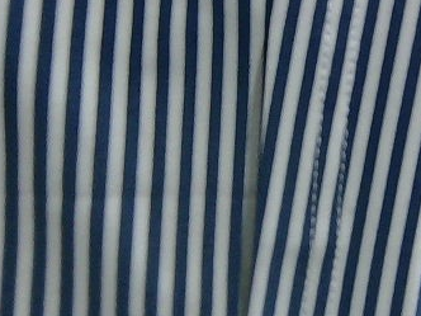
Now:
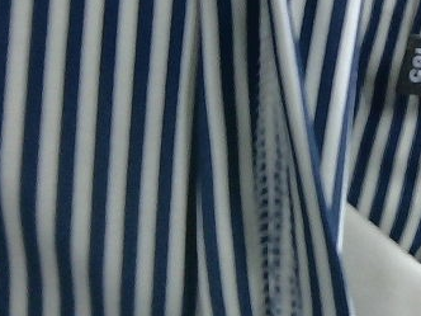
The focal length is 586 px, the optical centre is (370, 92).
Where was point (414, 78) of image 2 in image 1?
out of view
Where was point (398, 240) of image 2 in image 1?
out of view
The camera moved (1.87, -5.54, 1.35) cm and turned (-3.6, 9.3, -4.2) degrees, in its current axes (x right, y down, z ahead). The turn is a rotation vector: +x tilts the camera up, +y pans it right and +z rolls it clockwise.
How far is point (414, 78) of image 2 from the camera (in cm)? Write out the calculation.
Match in image 1: out of view, so can't triangulate
Depth ≈ 13.9 cm
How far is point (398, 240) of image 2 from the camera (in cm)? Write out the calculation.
Match in image 1: out of view, so can't triangulate
Depth ≈ 14.4 cm
